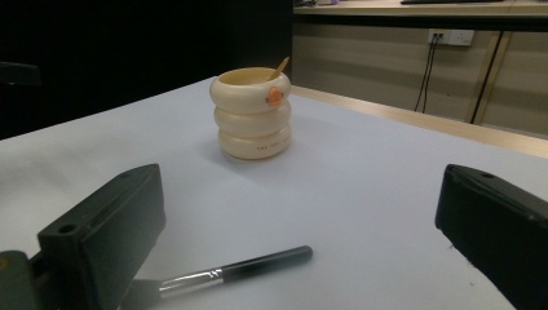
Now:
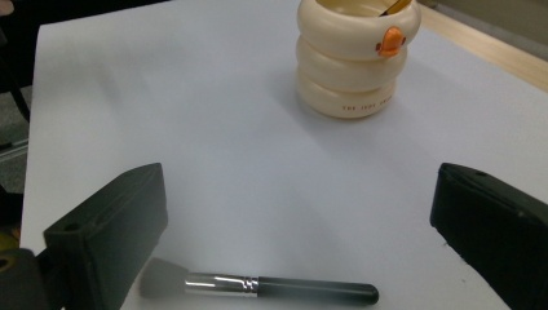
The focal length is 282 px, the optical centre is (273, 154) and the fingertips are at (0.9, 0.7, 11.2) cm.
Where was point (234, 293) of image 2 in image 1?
[204, 284]
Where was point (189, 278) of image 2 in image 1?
[163, 286]
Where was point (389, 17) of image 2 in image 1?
[269, 82]
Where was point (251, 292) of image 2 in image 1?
[218, 279]
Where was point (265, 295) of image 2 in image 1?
[229, 278]
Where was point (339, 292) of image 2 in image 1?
[283, 257]
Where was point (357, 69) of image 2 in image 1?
[259, 118]
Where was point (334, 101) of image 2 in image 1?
[250, 146]
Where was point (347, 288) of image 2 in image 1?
[287, 253]
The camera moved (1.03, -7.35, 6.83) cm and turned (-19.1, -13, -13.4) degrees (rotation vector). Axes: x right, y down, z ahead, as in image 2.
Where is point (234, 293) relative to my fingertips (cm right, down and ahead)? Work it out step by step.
In image 1: (204, 284)
Lens distortion: small
With the camera's turn undone = (204, 284) rotated by (19.1, 13, 13.4) degrees = (258, 170)
Shift in y = 170 - 293 = -123 px
Pixels from centre = 170 - 154 = 16 px
Depth = (focal length * move down - pixels from centre * move ahead) / shift = (282 * (-7.35) - 16 * 6.83) / (-123) = (-2072.7 - 109.28) / (-123) = -2181.98 / (-123) = 17.7 cm
Right of the camera = (x - centre x) * depth / focal length = (234 - 273) * 17.7 / 282 = -2.4 cm
Down from the camera = (y - centre y) * depth / focal length = (293 - 154) * 17.7 / 282 = 8.7 cm
Offset = (right, down, depth) - fingertips = (-2.4, 8.7, 17.7) - (0.9, 0.7, 11.2) = (-3.3, 8.0, 6.5) cm
Between the fingers? no
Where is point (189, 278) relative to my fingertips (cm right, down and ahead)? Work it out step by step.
In image 1: (163, 286)
Lens distortion: small
With the camera's turn undone = (163, 286) rotated by (19.1, 13, 13.4) degrees = (224, 162)
Shift in y = 162 - 278 = -116 px
Pixels from centre = 162 - 154 = 8 px
Depth = (focal length * move down - pixels from centre * move ahead) / shift = (282 * (-7.35) - 8 * 6.83) / (-116) = (-2072.7 - 54.64) / (-116) = -2127.34 / (-116) = 18.3 cm
Right of the camera = (x - centre x) * depth / focal length = (189 - 273) * 18.3 / 282 = -5.5 cm
Down from the camera = (y - centre y) * depth / focal length = (278 - 154) * 18.3 / 282 = 8.0 cm
Offset = (right, down, depth) - fingertips = (-5.5, 8.0, 18.3) - (0.9, 0.7, 11.2) = (-6.4, 7.3, 7.1) cm
Between the fingers? no
